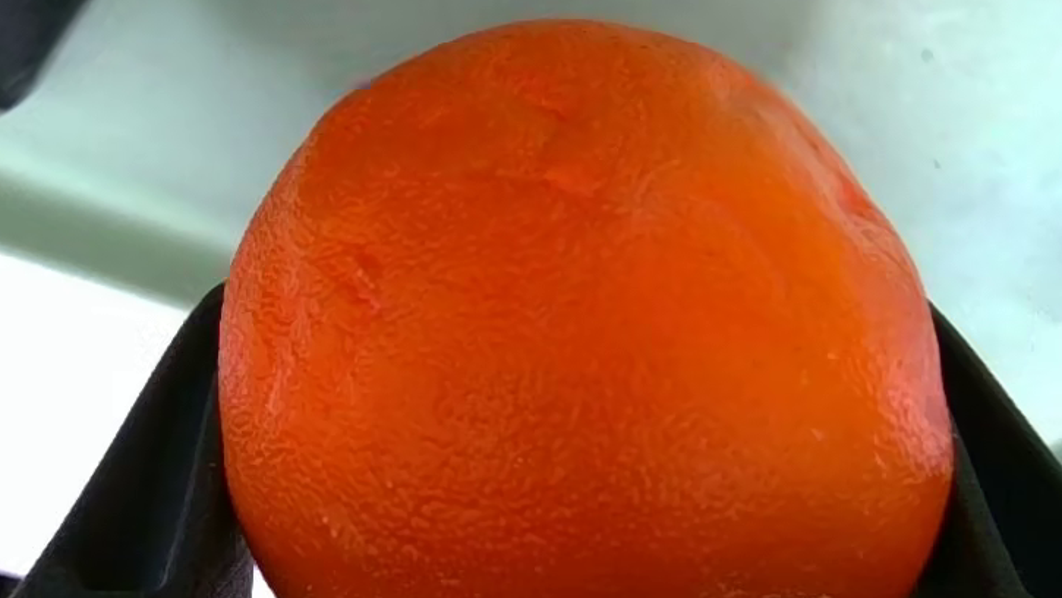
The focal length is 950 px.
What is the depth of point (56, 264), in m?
0.161
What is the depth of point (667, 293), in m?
0.075
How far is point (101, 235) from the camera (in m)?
0.164
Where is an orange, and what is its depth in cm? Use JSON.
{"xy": [591, 433], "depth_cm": 7.3}
